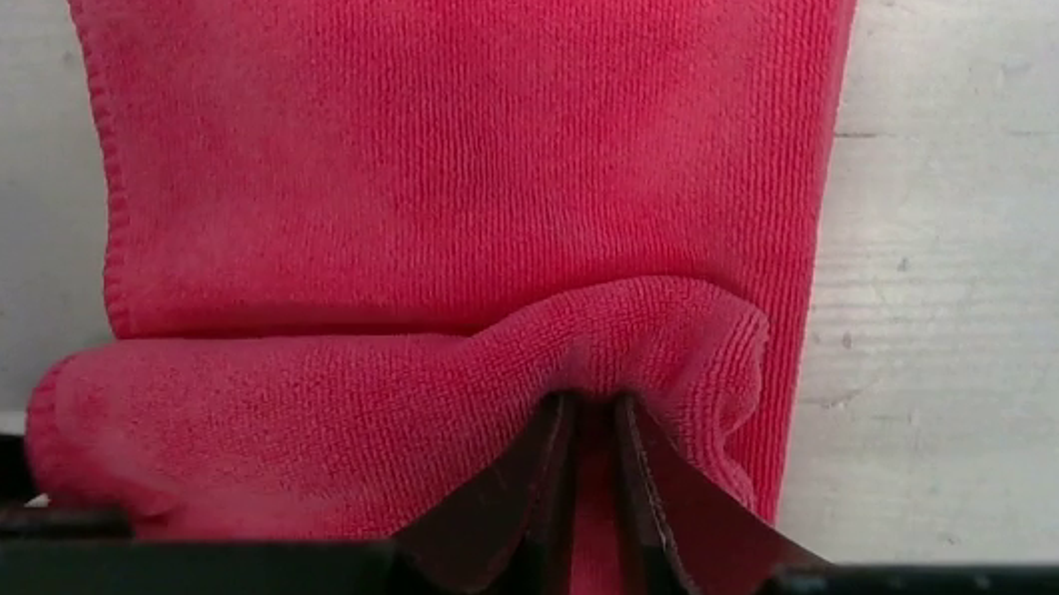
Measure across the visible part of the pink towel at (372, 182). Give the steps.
Real size ≈ 13.9 cm
Endpoints: (108, 182), (820, 182)
Size in the image = 820 − 108 = 712 px
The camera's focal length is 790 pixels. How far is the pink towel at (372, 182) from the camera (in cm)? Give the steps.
Distance from the camera = focal length × real size ÷ size in the image = 790 × 13.9 ÷ 712 = 15.4 cm
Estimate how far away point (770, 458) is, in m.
0.163
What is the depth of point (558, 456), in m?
0.114
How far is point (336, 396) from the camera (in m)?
0.147
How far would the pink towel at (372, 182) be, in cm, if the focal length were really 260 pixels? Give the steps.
Distance from the camera = focal length × real size ÷ size in the image = 260 × 13.9 ÷ 712 = 5.1 cm
